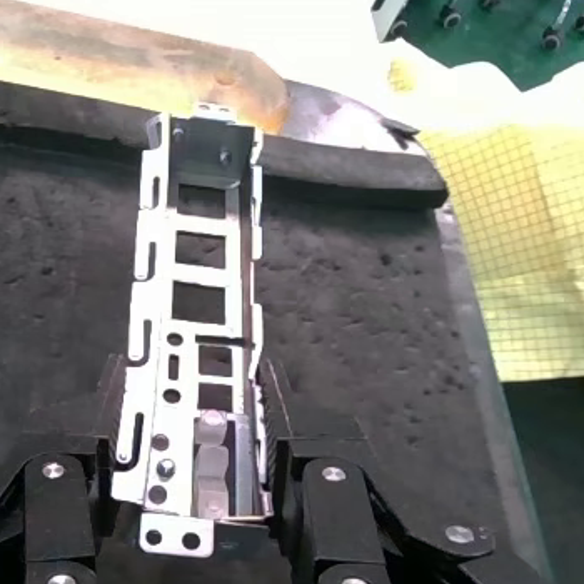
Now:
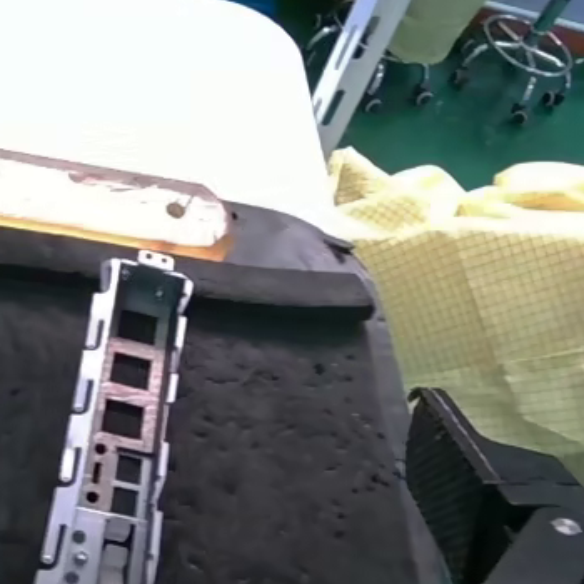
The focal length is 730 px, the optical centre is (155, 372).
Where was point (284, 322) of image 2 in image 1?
[346, 208]
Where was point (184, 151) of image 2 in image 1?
[227, 22]
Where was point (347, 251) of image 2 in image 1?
[410, 136]
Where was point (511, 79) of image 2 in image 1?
[544, 1]
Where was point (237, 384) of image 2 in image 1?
[296, 272]
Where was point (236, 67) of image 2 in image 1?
out of view
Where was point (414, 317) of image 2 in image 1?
[474, 219]
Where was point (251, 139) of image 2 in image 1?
[300, 13]
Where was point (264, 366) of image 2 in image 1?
[325, 254]
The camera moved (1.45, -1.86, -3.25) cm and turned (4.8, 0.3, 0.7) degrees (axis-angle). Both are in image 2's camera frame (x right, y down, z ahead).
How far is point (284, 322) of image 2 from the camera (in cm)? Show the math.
Match in image 1: (346, 208)
Lens distortion: small
With the camera's turn undone = (346, 208) rotated by (-4.8, -0.3, -0.7) degrees = (337, 269)
Disparity in x = 337 - 284 = 53 px
Pixels from centre = 337 - 155 = 182 px
Depth = (focal length * move right - pixels from centre * move ahead) / disparity = (730 * 1.45 - 182 * (-3.25)) / 53 = (1058.5 - (-591.5)) / 53 = 1650 / 53 = 31.1 cm
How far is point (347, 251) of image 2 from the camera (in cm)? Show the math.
Match in image 1: (410, 136)
Lens distortion: small
With the camera's turn undone = (410, 136) rotated by (-4.8, -0.3, -0.7) degrees = (397, 199)
Disparity in y = 199 - 251 = -52 px
Pixels from centre = 199 - 372 = -173 px
Depth = (focal length * move down - pixels from centre * move ahead) / disparity = (730 * (-1.86) - (-173) * (-3.25)) / (-52) = (-1357.8 - 562.25) / (-52) = -1920.05 / (-52) = 36.9 cm
